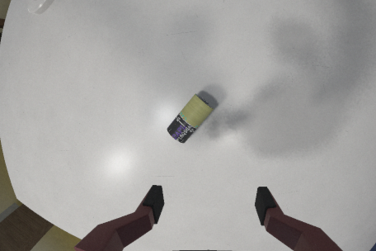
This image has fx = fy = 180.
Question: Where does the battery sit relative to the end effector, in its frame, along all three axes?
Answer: Relative to the jaws and in their own frame, the battery is 0.8 in to the left, 1.4 in up and 3.2 in forward.

